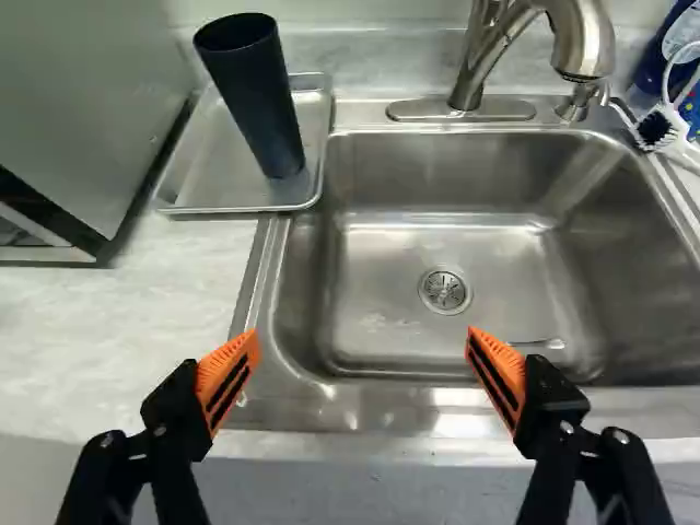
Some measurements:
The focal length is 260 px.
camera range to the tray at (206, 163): 40.6 cm.
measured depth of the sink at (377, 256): 56.5 cm.
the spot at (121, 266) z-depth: 33.8 cm.
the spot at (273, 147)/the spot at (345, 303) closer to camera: The spot at (273, 147).
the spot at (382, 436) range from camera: 25.1 cm.
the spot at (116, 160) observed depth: 32.3 cm.
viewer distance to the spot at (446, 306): 51.5 cm.
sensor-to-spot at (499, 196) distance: 55.1 cm.
